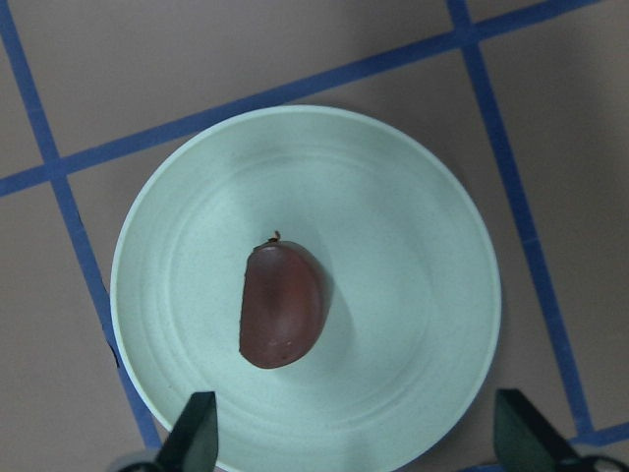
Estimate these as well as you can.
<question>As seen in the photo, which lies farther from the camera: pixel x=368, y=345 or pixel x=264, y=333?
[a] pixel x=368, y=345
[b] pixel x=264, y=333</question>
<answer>a</answer>
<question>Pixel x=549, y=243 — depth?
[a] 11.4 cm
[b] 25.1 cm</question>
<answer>b</answer>
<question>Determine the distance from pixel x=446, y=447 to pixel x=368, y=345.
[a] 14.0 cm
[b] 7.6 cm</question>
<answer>b</answer>
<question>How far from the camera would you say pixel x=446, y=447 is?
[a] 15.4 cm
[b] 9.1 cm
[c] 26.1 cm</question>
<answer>c</answer>
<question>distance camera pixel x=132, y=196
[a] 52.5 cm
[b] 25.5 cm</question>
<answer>b</answer>
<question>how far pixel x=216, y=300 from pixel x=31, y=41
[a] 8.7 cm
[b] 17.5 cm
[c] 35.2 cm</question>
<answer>b</answer>
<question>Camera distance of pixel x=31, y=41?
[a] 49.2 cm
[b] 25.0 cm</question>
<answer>b</answer>
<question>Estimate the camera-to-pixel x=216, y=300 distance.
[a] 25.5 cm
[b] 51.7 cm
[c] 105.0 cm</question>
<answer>a</answer>
